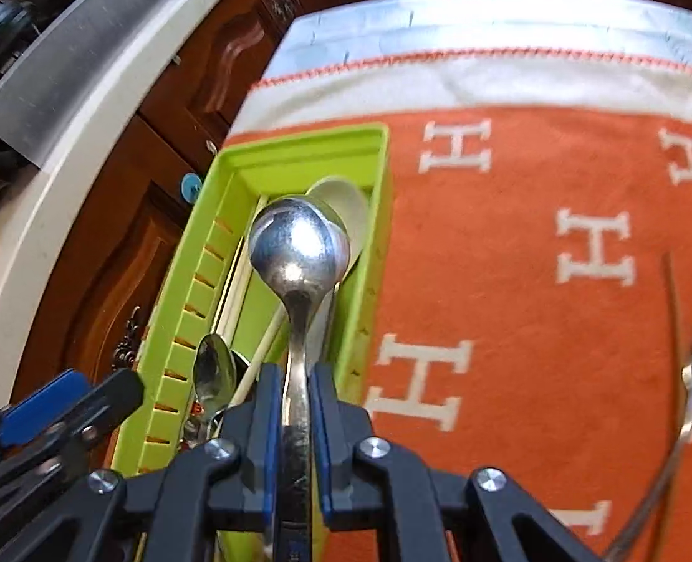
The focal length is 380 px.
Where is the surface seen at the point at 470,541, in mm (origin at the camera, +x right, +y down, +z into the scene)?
(28, 53, 62)

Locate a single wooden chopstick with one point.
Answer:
[673,319]

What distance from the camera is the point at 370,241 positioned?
16.8cm

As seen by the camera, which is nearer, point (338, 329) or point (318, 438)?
point (318, 438)

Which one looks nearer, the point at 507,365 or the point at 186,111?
the point at 507,365

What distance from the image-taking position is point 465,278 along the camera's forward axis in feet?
0.639

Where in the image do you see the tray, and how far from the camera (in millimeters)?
[305,144], 220 millimeters

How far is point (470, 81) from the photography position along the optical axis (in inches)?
9.87

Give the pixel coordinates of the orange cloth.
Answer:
[542, 169]

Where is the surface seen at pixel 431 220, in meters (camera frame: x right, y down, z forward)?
(0.050, -0.035, 0.216)

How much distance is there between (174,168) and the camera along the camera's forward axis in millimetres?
392

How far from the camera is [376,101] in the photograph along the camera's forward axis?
27.3 centimetres

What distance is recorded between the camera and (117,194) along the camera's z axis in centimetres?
31.9

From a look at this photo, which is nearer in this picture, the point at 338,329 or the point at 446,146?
the point at 338,329

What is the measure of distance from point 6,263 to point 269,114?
260 mm

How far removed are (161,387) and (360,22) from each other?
0.395 metres

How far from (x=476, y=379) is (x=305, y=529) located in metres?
0.117

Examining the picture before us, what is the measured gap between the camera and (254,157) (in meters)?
0.237

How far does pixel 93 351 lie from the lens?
0.996 feet

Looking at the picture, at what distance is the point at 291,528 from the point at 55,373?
303 millimetres
